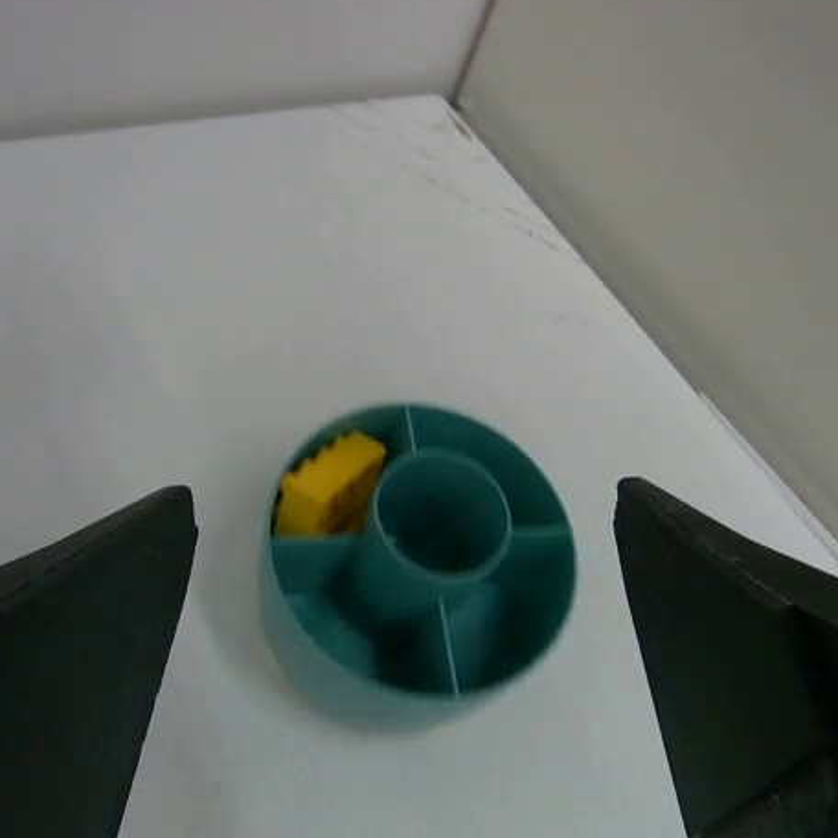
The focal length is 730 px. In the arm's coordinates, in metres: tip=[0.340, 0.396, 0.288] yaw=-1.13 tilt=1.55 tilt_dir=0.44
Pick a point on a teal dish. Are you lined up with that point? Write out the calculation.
Teal dish: at (390, 693)
Spot straight below the gripper: (264, 773)
Offset right in the image: about 0.037 m
Offset up in the image: about 0.012 m
Image right, in the arm's axes = (cos(yaw), sin(yaw)) = (cos(-1.13), sin(-1.13)) = (0.427, -0.904)
Image up, in the arm's axes = (-sin(yaw), cos(yaw)) = (0.904, 0.427)
Move = offset right * image right + offset up * image up = 0.037 * (0.427, -0.904) + 0.012 * (0.904, 0.427) = (0.027, -0.028) m
New position = tip + move = (0.340, 0.396) + (0.027, -0.028) = (0.367, 0.368) m
Length of the move = sqrt(0.027^2 + (-0.028)^2) = 0.039 m
Lined up (within 0.02 m)? 0.039 >= 0.02, so no
